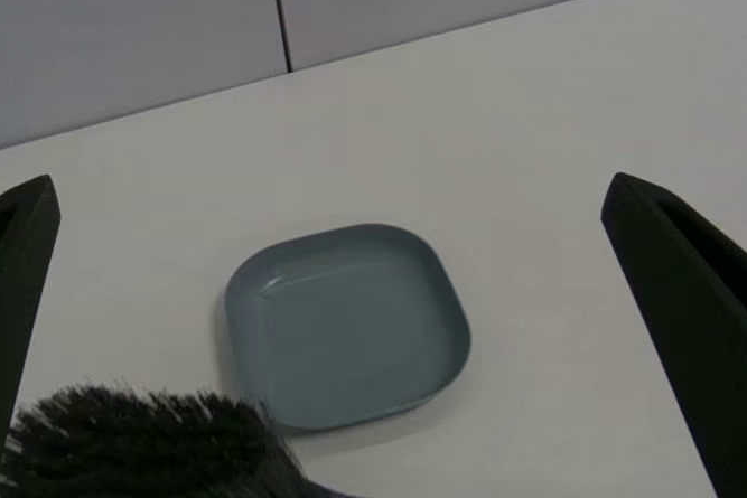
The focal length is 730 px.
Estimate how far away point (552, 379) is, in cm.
39.7
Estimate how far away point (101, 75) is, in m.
0.603
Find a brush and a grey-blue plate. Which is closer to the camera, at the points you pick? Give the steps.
Brush: at (164, 470), depth ≈ 31.3 cm
Grey-blue plate: at (347, 325), depth ≈ 43.8 cm
Comparison: 31.3 < 43.8
Closer to the camera: brush
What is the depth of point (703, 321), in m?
0.093
